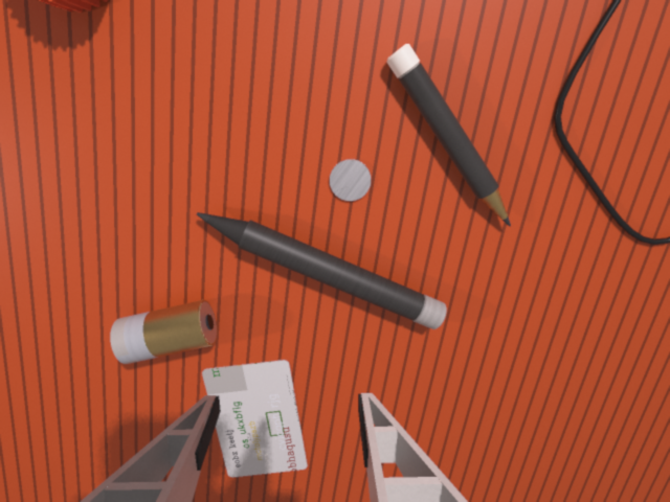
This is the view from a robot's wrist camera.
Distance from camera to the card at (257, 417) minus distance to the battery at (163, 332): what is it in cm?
4.8
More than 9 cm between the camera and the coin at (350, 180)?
Yes.
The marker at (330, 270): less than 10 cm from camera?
No.
